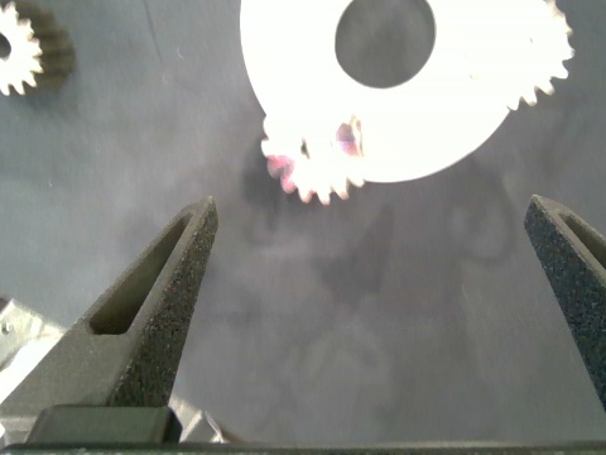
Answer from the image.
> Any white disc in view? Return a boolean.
true
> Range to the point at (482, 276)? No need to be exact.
25 centimeters
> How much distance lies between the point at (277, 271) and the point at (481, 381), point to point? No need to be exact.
17 centimeters
